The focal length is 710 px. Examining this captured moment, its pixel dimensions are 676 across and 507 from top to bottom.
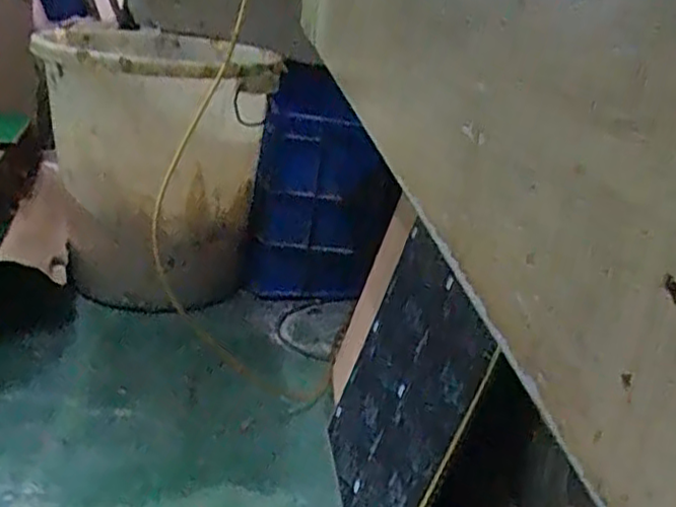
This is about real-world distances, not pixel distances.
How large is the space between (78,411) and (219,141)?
62.8cm

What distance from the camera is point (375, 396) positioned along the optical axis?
1098mm

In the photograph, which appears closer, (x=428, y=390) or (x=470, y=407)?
(x=470, y=407)

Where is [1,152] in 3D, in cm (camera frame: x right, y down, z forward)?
(-71.5, -21.5, 151.6)

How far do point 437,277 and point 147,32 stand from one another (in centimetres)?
128.0

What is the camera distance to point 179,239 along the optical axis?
153.4 centimetres

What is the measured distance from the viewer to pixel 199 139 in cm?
146.7

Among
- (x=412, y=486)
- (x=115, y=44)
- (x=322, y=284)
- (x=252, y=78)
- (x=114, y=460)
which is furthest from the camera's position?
(x=115, y=44)

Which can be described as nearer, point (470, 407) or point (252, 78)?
point (470, 407)

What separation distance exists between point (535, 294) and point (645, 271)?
0.205 feet

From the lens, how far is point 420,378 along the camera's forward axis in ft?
3.09

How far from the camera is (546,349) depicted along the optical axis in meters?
0.20

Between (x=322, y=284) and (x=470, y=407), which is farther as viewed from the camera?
(x=322, y=284)

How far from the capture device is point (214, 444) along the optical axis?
1.23 meters

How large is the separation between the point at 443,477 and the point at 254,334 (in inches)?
29.90

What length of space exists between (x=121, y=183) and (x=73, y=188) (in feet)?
0.52

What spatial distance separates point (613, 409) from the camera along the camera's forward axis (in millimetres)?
161

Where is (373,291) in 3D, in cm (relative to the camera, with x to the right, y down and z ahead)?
(7.3, 8.0, 148.2)

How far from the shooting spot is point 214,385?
1.39m

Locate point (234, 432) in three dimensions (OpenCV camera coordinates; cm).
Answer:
(-18.2, 31.6, 125.4)

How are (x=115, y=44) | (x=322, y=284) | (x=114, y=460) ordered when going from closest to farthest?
(x=114, y=460)
(x=322, y=284)
(x=115, y=44)

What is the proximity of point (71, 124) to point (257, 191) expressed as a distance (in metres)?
0.45

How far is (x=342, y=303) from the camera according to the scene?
5.232 feet
